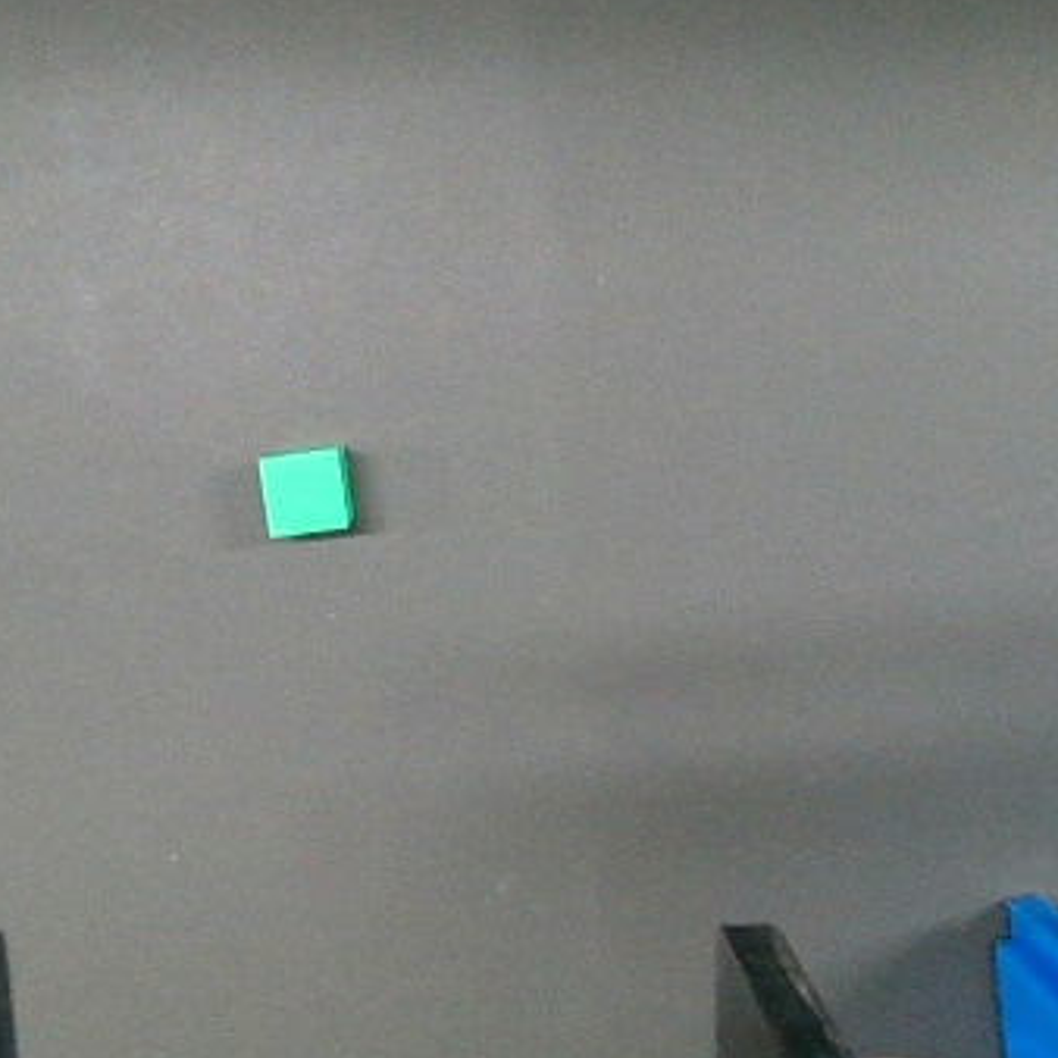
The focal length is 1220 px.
How far away from the viewer does the green cube near (305, 483) sit? Answer in inches. No need to be exact. Format: JSON -> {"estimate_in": 21}
In this image, is the green cube near (305, 483) narrower than 0.71 inches? Format: JSON -> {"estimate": false}
